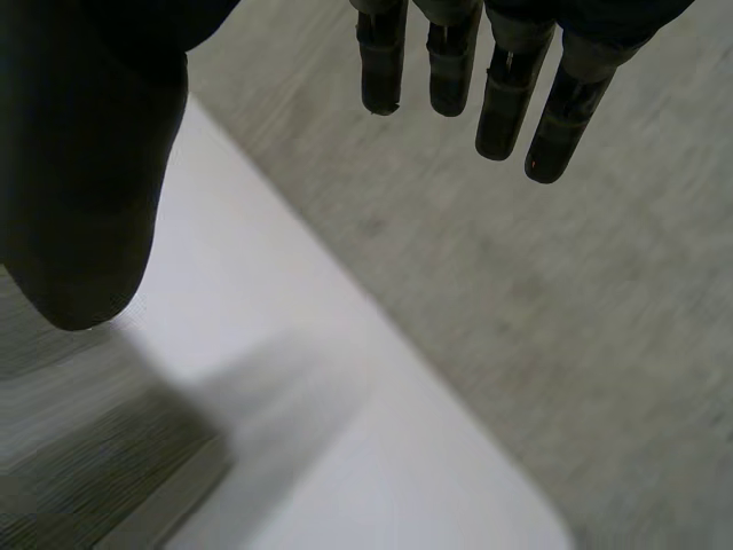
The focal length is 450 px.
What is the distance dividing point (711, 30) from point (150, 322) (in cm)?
57.5

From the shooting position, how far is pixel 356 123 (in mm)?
571

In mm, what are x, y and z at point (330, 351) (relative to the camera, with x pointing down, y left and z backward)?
(85, 34, -483)

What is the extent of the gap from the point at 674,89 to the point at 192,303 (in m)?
0.507

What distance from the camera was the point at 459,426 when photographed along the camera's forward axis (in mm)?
538

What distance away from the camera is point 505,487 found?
514 mm

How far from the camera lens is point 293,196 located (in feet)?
2.035

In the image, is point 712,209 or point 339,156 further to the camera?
point 339,156

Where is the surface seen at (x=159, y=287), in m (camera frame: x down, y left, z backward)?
(0.014, 0.181, -0.401)

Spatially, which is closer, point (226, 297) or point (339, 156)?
point (226, 297)

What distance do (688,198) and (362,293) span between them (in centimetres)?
37.3

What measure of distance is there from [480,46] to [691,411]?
45.8 cm

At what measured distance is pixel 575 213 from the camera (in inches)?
19.31

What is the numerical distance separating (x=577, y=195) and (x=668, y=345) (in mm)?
185

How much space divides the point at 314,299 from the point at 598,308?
318 millimetres

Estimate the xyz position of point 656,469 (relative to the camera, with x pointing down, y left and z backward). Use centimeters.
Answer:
(22.1, -32.8, -49.8)

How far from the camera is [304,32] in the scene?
58.0cm

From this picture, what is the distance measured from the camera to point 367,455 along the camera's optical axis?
1.357 feet

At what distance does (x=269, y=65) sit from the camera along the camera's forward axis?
605 millimetres

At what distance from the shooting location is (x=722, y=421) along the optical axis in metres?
0.466
